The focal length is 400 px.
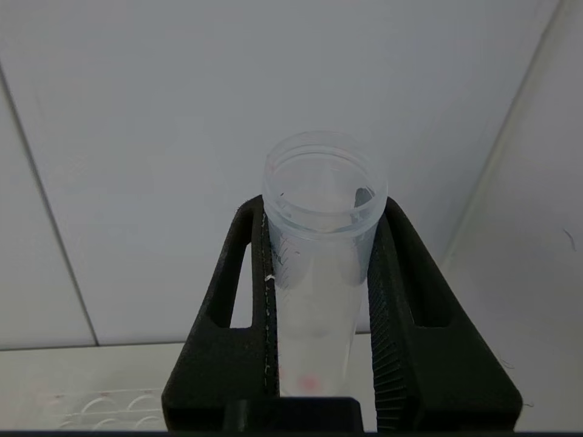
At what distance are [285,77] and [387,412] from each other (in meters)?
0.248

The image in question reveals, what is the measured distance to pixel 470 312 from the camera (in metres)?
0.429

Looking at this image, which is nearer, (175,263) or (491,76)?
(491,76)

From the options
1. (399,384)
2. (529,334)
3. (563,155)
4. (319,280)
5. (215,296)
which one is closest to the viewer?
(399,384)

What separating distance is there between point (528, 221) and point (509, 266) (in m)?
0.048

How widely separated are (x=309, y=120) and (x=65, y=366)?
14.87 inches

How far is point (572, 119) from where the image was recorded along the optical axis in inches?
11.90

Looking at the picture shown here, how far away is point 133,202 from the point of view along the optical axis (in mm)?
344

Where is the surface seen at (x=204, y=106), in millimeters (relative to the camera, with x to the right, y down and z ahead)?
(-66, -85, 301)

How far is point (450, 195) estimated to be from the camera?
400 mm

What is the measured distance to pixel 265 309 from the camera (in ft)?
0.389

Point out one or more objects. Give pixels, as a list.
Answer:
- clear test tube (317, 286)

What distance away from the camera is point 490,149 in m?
0.373

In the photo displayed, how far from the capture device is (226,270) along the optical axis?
132 millimetres

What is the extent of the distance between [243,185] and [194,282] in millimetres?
132

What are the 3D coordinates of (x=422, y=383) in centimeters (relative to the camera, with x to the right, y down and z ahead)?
(3.1, 3.9, 9.2)

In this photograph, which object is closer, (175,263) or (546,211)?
(546,211)

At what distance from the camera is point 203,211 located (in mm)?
362
